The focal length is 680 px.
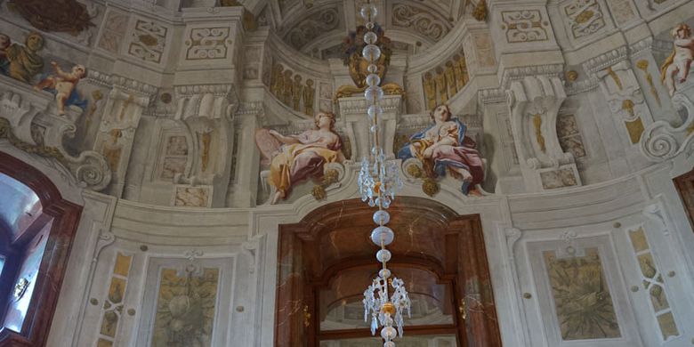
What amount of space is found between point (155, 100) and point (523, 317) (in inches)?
264

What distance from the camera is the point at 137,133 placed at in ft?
35.5

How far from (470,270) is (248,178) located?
370 cm

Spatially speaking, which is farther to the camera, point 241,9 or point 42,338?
point 241,9

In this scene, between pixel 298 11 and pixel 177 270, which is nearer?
pixel 177 270

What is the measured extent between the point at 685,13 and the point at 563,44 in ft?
6.09

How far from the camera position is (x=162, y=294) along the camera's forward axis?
360 inches

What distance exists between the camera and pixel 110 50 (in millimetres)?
11281

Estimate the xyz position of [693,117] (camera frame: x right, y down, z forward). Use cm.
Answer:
(474, -76, 932)

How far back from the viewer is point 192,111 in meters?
10.9

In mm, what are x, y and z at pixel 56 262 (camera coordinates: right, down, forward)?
(-3706, 1141, 8688)

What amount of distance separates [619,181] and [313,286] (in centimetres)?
503

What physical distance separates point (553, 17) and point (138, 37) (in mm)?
7179

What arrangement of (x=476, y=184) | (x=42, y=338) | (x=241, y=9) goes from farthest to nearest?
(x=241, y=9) > (x=476, y=184) > (x=42, y=338)

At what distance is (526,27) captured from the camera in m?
11.7

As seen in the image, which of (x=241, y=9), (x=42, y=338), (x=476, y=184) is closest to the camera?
(x=42, y=338)

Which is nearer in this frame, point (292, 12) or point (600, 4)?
point (600, 4)

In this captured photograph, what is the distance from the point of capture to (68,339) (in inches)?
325

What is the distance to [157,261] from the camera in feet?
30.9

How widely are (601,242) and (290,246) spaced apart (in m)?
4.30

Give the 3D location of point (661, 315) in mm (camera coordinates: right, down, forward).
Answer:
(3857, 1740, 8352)

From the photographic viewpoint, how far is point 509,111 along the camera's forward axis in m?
11.0

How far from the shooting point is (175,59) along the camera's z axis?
38.3 ft
